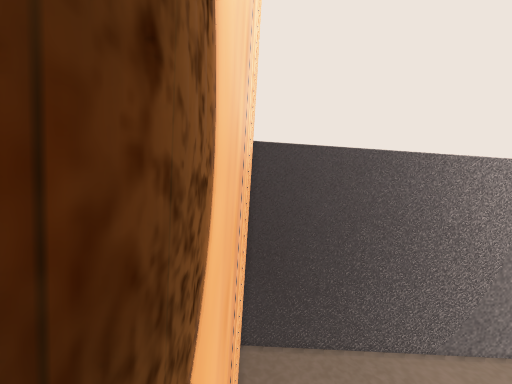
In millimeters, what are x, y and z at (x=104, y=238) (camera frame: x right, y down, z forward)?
(-78, 24, 126)

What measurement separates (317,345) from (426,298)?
0.814 m

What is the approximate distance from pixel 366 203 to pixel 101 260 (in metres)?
1.692

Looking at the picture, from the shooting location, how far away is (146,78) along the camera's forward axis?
0.162m

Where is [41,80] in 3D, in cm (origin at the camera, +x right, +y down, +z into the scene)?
(-7.3, -3.8, 8.3)

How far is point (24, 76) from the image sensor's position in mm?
77

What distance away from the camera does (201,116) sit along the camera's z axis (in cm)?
33.5

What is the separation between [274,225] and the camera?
5.310 feet

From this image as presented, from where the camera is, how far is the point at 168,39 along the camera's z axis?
7.74 inches

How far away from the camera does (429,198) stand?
63.65 inches

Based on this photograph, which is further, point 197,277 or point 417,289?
point 417,289

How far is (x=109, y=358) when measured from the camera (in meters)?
0.138

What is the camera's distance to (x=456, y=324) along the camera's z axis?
67.29 inches

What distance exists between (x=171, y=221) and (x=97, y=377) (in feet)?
0.414

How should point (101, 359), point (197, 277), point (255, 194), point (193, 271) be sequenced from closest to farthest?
point (101, 359), point (193, 271), point (197, 277), point (255, 194)

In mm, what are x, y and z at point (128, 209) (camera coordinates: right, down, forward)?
(-77, 11, 149)

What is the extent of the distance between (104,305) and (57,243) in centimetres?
5.3

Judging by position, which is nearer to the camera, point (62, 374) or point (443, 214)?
point (62, 374)

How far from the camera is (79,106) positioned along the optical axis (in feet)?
0.335

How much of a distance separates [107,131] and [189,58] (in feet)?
0.577

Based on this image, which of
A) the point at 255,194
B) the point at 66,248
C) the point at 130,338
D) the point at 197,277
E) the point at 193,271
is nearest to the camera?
the point at 66,248

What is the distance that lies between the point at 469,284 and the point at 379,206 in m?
0.843

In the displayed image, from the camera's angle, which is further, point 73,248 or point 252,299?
point 252,299
